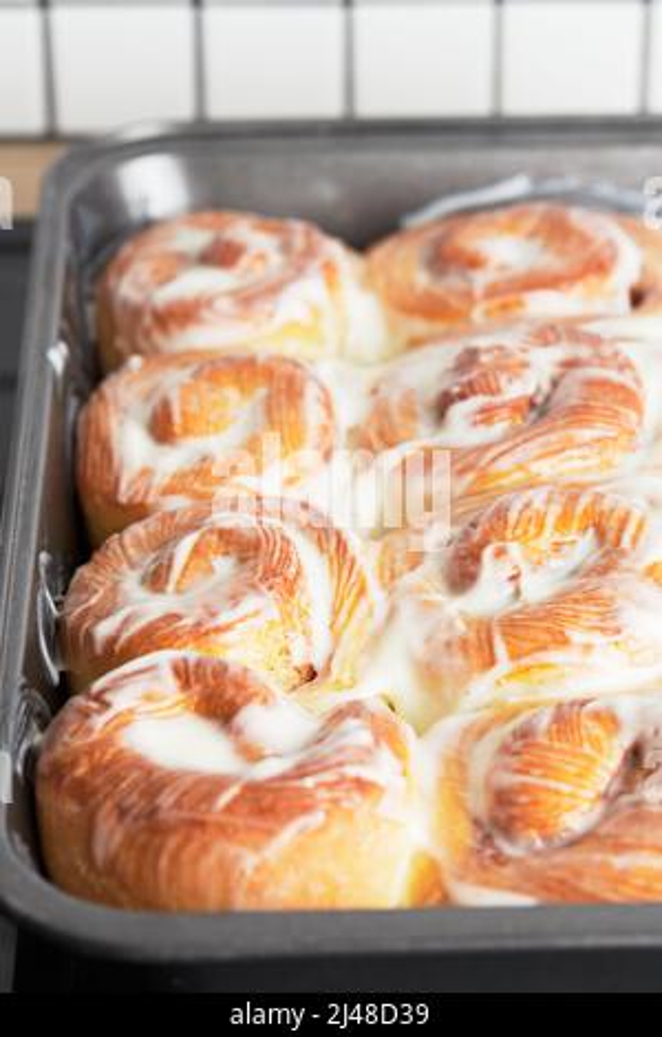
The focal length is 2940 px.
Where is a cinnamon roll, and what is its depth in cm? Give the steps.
Location: (228, 795)
Opposite edges: (38, 773), (413, 826)
Size in pixels = √((413 − 38)² + (826 − 773)²) = 379 px
True size ≈ 9.0 cm
Distance = focal length × true size / size in pixels = 2940 × 9.0 / 379 = 69.8 cm
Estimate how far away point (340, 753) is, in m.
0.70
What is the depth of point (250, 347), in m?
0.91
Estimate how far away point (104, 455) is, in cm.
85.6
